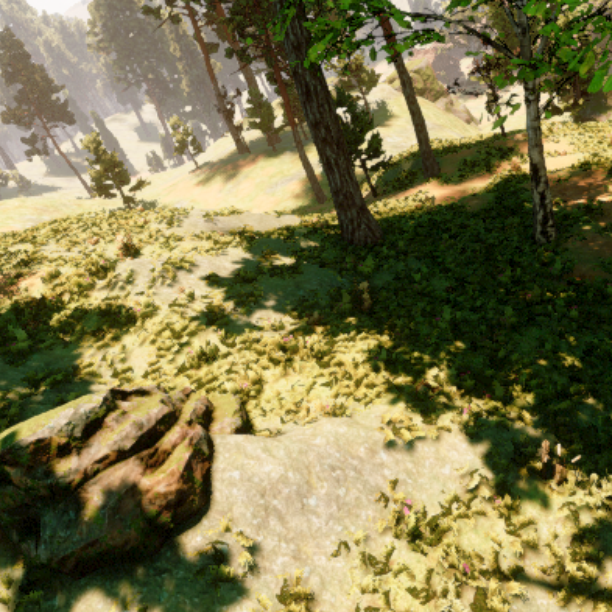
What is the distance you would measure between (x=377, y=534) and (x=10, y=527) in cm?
494

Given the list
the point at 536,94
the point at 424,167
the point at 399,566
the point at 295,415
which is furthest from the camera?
the point at 424,167

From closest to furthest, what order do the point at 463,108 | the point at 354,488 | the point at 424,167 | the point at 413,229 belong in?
1. the point at 354,488
2. the point at 413,229
3. the point at 424,167
4. the point at 463,108

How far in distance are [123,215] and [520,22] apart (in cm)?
1407

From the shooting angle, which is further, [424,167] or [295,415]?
[424,167]

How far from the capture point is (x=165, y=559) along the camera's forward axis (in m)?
6.82

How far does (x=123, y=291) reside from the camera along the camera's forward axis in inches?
508

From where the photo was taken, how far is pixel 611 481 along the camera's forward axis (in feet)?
23.8

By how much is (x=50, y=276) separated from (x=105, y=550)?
9.16 m

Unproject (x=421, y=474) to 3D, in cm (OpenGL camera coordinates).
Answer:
(186, -265, -796)

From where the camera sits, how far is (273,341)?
35.3 feet

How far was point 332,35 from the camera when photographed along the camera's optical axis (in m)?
10.8

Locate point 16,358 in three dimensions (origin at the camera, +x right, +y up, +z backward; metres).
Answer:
(-6.10, -1.08, -11.19)

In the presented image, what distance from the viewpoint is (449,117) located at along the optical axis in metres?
57.1

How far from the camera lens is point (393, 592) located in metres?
6.77

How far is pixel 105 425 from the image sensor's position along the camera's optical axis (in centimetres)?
685

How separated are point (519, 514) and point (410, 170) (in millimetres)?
23293

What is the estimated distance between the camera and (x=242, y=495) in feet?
24.3

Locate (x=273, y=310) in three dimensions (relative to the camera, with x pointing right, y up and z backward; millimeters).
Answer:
(-774, -81, -12722)

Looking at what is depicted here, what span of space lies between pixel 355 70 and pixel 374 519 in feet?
163

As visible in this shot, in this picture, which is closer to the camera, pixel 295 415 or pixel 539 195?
pixel 295 415

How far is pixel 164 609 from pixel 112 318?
7.17m

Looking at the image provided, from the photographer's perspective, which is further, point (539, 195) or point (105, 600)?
point (539, 195)
